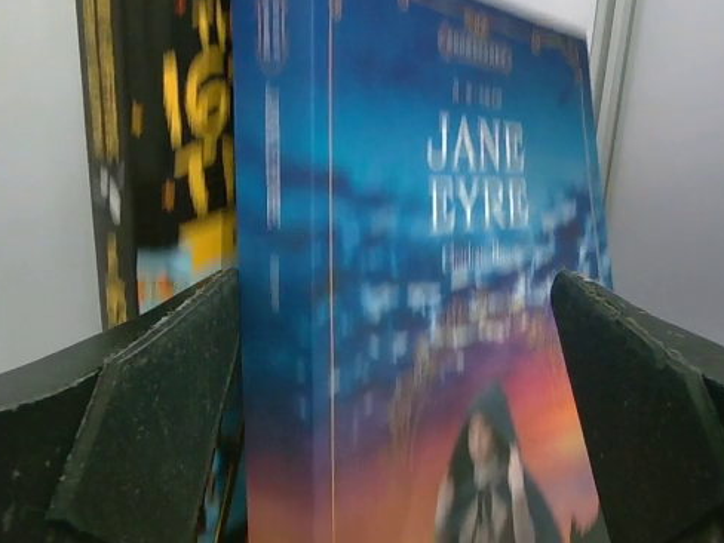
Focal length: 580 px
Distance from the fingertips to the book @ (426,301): 1.7 centimetres.
